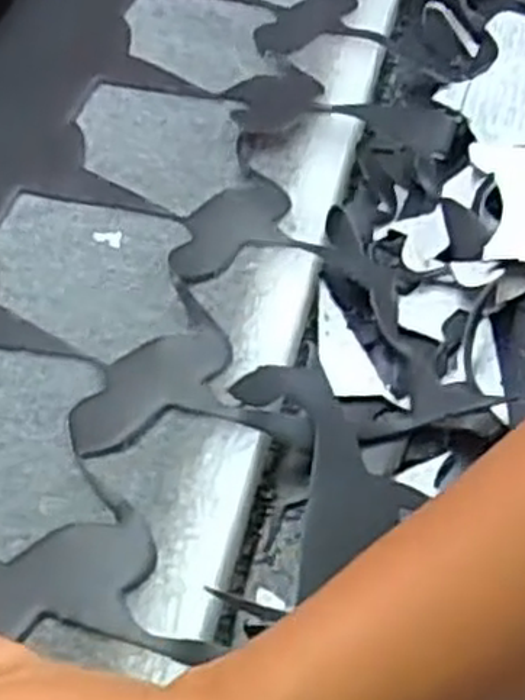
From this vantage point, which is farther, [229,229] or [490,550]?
[229,229]

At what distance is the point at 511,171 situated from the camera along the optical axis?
59.7 cm

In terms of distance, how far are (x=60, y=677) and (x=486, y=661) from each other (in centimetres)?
15.7

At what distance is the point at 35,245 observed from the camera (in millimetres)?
557

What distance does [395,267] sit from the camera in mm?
583

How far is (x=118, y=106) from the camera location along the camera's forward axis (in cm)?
63.5

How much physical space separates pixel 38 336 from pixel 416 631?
26.1 centimetres

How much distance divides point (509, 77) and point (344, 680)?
0.453 m

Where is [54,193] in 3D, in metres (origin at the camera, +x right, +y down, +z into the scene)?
(-0.123, -0.093, 0.586)

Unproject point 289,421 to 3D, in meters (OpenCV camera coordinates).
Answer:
(0.013, 0.035, 0.490)

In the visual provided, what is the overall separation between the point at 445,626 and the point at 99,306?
0.265 metres

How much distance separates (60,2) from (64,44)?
5.5 cm

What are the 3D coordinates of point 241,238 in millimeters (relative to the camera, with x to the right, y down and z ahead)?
(-12, -64, 564)

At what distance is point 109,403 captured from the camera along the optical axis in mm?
491

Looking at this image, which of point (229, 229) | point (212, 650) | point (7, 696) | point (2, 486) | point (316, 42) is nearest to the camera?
point (7, 696)

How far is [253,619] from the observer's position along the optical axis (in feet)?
1.433

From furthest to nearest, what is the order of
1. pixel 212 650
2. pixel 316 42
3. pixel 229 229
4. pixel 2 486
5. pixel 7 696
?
pixel 316 42, pixel 229 229, pixel 2 486, pixel 212 650, pixel 7 696

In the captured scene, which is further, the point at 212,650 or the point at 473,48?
the point at 473,48

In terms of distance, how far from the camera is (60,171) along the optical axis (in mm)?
598

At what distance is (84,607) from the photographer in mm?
427

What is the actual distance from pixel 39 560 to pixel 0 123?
0.306 meters

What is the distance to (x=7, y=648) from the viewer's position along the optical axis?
1.279 feet

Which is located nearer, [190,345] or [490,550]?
[490,550]
